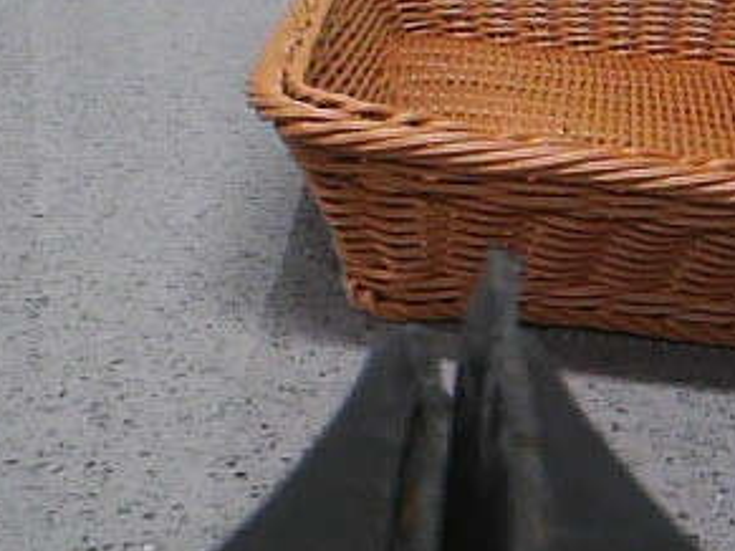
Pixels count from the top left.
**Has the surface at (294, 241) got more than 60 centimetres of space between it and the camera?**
no

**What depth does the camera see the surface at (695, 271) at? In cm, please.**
32.9

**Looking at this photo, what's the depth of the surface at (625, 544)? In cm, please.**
8.1

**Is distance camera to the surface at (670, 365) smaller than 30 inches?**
yes

